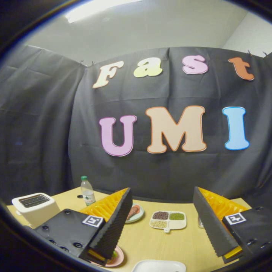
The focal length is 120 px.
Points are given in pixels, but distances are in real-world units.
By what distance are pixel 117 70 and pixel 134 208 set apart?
113.7 centimetres

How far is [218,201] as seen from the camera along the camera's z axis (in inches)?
3.28

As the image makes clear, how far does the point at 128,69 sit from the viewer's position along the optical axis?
2.858 ft

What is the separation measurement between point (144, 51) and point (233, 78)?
2.572ft

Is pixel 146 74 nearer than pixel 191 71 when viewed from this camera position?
No

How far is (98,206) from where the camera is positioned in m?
0.097

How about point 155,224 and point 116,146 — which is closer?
point 155,224

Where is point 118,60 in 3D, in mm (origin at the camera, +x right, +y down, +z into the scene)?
(-215, -804, 947)

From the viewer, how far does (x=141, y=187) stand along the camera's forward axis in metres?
0.737

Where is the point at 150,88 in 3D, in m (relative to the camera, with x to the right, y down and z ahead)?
(0.080, -0.362, 0.767)

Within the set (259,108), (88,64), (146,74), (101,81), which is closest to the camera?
(259,108)

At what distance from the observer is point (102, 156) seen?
0.867 meters

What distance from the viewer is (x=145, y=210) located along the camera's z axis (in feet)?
1.774

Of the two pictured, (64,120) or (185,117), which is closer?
(185,117)

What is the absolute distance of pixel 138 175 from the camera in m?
0.749

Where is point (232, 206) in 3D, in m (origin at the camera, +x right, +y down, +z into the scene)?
(0.080, 0.073, 0.067)

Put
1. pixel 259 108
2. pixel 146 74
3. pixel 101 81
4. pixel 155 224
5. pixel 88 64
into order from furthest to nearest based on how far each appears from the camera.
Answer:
pixel 88 64 → pixel 101 81 → pixel 146 74 → pixel 259 108 → pixel 155 224

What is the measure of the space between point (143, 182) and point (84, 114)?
2.535 ft

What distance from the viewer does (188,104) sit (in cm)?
65.7

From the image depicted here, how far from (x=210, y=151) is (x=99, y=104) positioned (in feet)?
2.843

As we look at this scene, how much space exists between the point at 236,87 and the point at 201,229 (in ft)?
3.057

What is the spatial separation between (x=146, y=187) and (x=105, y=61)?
132.8 cm

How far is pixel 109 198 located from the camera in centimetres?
11.5
